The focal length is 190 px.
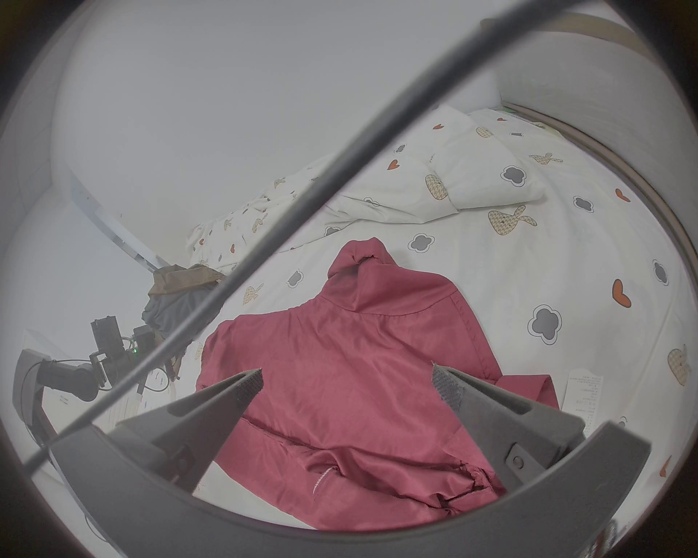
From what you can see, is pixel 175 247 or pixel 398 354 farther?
pixel 175 247

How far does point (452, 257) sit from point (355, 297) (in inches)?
6.53

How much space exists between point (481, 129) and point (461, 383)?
534 millimetres

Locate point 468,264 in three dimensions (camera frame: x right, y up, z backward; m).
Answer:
(0.178, 0.023, -0.251)

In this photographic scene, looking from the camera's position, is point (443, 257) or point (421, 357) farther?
point (443, 257)

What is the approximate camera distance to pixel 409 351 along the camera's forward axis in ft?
0.720

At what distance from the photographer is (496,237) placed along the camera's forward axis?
24.7 cm

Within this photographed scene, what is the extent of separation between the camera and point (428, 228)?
1.079ft

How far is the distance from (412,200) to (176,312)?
75.1cm

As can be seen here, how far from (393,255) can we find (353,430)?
27.6 centimetres

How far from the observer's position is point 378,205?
1.216 ft

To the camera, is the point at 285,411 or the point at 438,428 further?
the point at 285,411

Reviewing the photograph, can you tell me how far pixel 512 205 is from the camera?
25.5cm

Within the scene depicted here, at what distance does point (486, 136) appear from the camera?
0.960 feet

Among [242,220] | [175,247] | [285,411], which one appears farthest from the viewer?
[175,247]

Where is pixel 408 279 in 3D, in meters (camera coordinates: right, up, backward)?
(0.078, 0.000, -0.240)

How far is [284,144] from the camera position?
0.758 metres

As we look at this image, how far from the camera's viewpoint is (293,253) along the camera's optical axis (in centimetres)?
51.4

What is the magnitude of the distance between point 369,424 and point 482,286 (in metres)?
0.227

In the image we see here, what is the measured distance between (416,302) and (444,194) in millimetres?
193

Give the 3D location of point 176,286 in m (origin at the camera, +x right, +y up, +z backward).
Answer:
(-0.574, -0.024, -0.495)

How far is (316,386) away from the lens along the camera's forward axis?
24.5cm

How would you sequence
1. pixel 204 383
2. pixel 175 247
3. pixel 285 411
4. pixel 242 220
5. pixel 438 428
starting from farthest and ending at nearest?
pixel 175 247
pixel 242 220
pixel 204 383
pixel 285 411
pixel 438 428
